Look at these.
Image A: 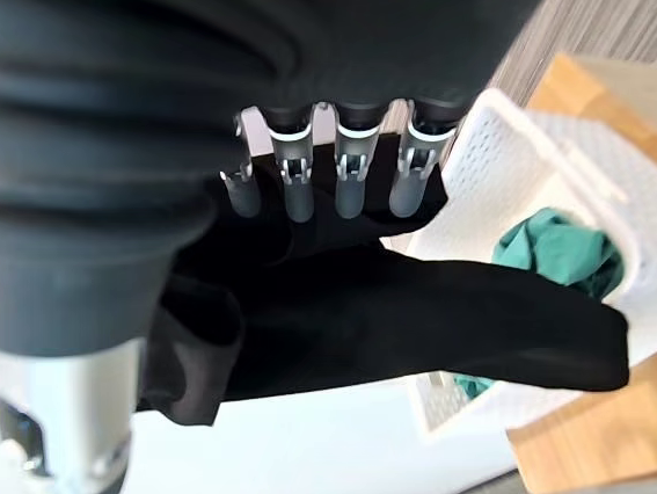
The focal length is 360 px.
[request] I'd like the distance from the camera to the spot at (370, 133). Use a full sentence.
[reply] Measured from the camera, the spot at (370, 133) is 13.3 cm away.
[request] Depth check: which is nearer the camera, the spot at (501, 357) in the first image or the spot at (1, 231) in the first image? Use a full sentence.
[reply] Out of the spot at (501, 357) in the first image and the spot at (1, 231) in the first image, closest to the camera is the spot at (1, 231) in the first image.
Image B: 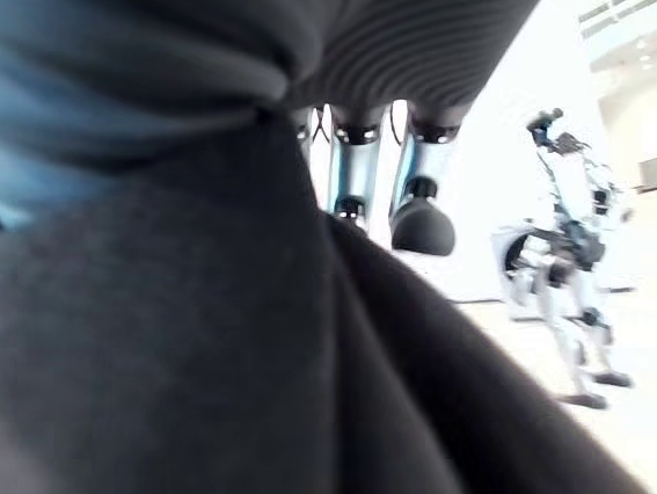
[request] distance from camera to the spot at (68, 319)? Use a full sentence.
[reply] By my estimate, the spot at (68, 319) is 6.6 cm from the camera.
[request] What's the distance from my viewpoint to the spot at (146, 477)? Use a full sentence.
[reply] The range from the camera to the spot at (146, 477) is 5.7 cm.
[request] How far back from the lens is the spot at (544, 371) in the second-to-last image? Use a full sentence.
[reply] By my estimate, the spot at (544, 371) in the second-to-last image is 27.2 cm from the camera.
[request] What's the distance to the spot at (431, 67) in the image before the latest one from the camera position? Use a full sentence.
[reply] The spot at (431, 67) in the image before the latest one has a depth from the camera of 8.8 cm.
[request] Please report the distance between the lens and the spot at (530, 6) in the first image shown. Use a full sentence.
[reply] From where the picture was taken, the spot at (530, 6) in the first image shown is about 8.2 cm away.
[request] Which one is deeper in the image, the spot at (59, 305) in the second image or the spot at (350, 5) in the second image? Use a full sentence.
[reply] Ranking the spot at (350, 5) in the second image and the spot at (59, 305) in the second image by depth, the farther comes out as the spot at (350, 5) in the second image.
